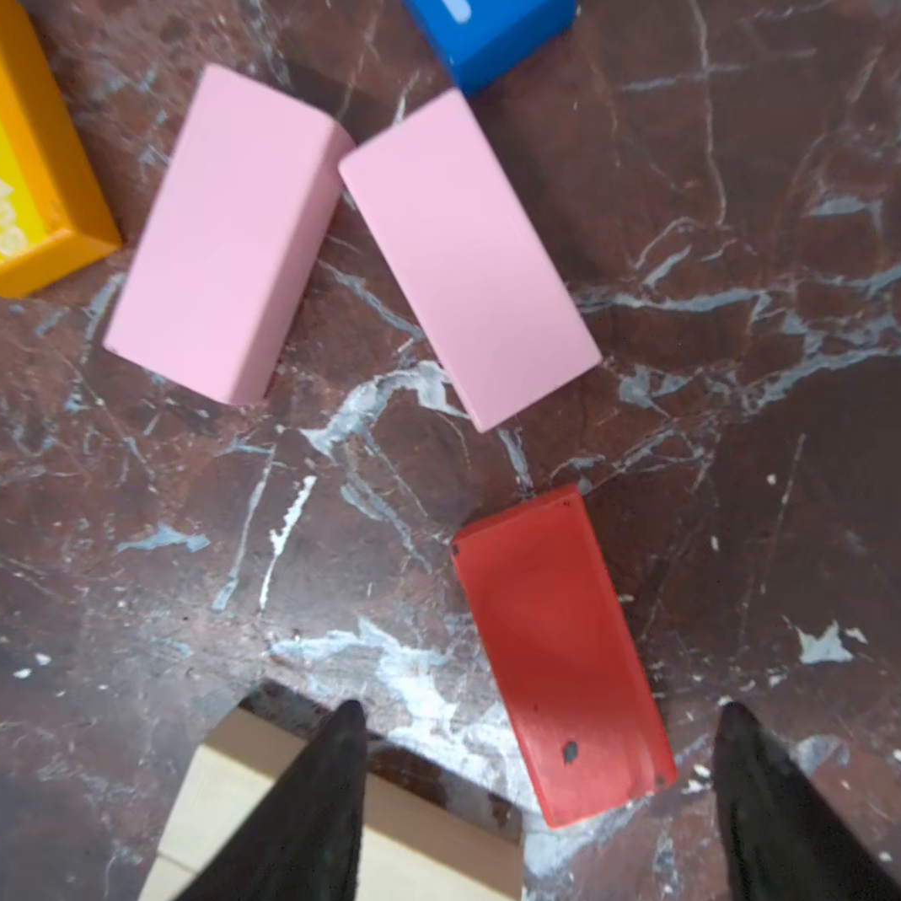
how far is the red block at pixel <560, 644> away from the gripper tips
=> Close to 1.0 in.
